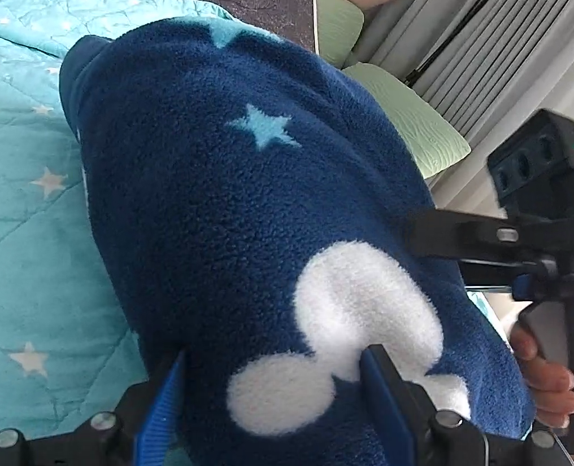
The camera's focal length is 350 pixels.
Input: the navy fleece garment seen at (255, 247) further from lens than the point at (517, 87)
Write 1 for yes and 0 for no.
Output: 0
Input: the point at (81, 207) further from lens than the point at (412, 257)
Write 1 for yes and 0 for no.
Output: 1
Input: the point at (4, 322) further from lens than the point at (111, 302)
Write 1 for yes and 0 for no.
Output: 0
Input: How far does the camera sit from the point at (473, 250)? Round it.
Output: about 0.13m
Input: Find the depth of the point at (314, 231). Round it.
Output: about 0.13m
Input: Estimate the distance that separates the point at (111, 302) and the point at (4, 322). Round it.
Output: about 0.06m
